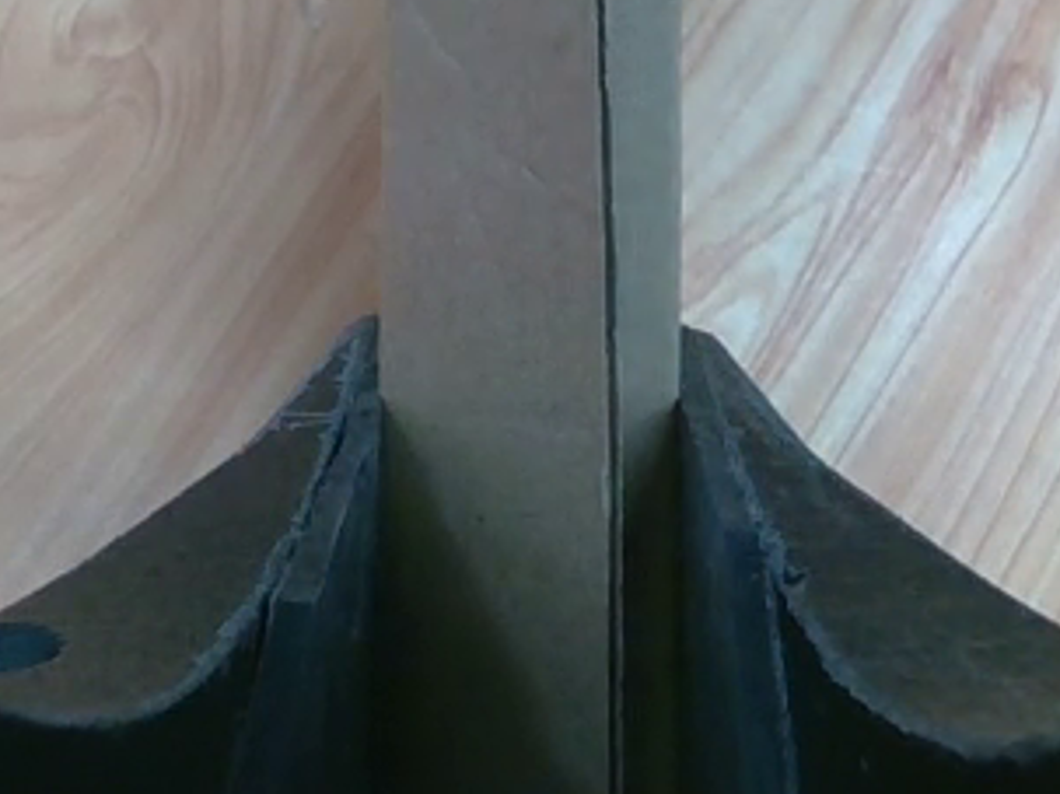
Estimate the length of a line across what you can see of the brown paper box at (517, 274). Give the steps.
Actual size ≈ 2.2 cm
Opposite edges: (388, 275), (678, 274)
Apparent size = √((678 - 388)² + (275 - 274)²) = 290 px
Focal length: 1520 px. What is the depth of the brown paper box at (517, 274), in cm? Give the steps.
Distance from the camera = focal length · actual size / apparent size = 1520 · 2.2 / 290 = 11.5 cm
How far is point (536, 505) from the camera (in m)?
0.110
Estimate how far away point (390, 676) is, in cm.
11.3
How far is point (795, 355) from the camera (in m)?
0.207
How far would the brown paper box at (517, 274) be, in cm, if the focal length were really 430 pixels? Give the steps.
Distance from the camera = focal length · actual size / apparent size = 430 · 2.2 / 290 = 3.3 cm
